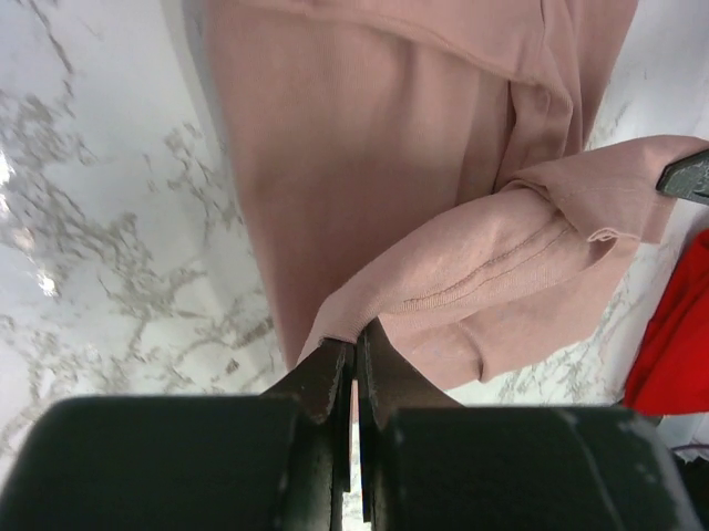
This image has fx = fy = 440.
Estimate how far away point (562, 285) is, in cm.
21.0
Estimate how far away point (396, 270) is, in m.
0.137
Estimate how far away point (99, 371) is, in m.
0.170
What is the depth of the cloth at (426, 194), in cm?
19.3
